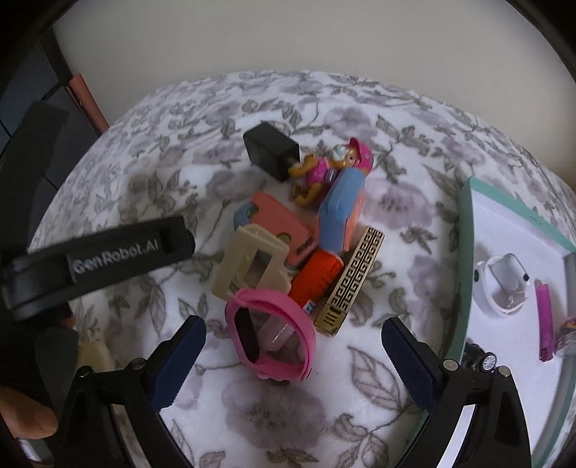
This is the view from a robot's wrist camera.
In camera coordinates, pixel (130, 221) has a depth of two hundred fourteen millimetres.
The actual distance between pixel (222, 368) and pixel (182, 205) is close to one hundred sixty-five millimetres.
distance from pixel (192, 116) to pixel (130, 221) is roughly two hundred twenty-two millimetres
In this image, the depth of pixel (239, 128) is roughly two hundred fifty-seven millimetres.
